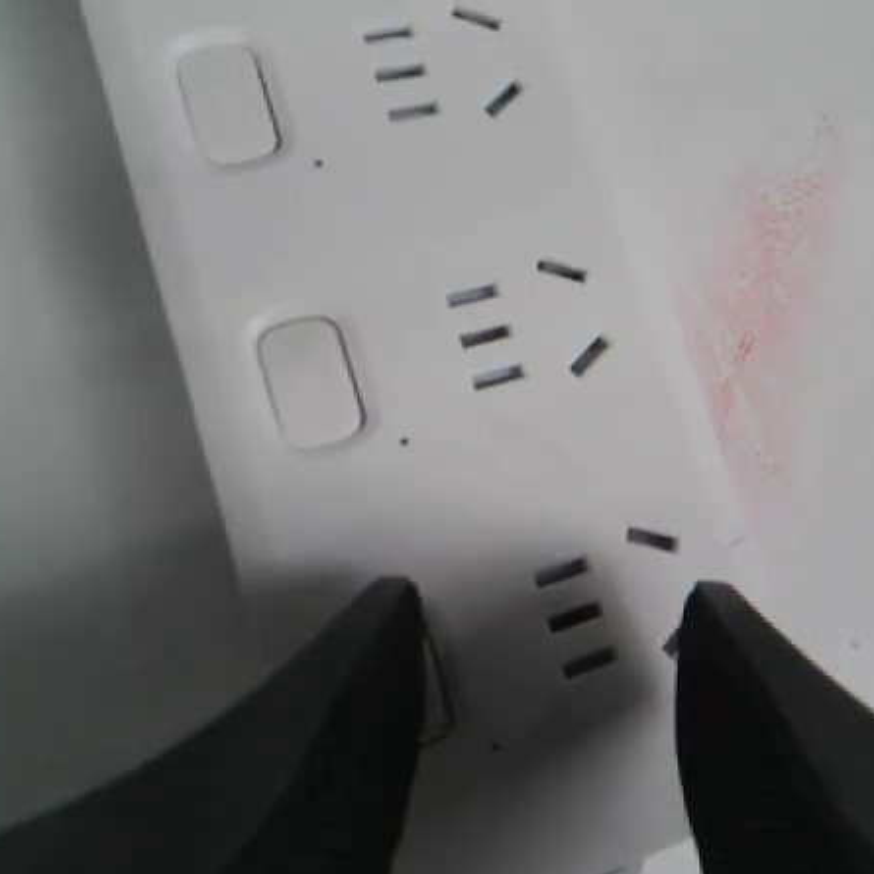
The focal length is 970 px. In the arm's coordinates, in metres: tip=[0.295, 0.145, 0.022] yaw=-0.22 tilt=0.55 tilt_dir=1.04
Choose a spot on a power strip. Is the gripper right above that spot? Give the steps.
Power strip: at (437, 393)
Where the gripper would land: (534, 693)
Offset right in the image ≈ -0.014 m
Offset up in the image ≈ 0.040 m
Image right, in the arm's axes = (cos(yaw), sin(yaw)) = (cos(-0.22), sin(-0.22)) = (0.976, -0.218)
Image up, in the arm's axes = (-sin(yaw), cos(yaw)) = (0.218, 0.976)
Move = offset right · image right + offset up · image up = -0.014 · (0.976, -0.218) + 0.040 · (0.218, 0.976) = (-0.005, 0.042) m
Target = tip + move = (0.295, 0.145) + (-0.005, 0.042) = (0.290, 0.187) m
Length of the move = √((-0.005)² + 0.042²) = 0.042 m
Lined up (within 0.02 m)? 0.042 ≥ 0.02, so no
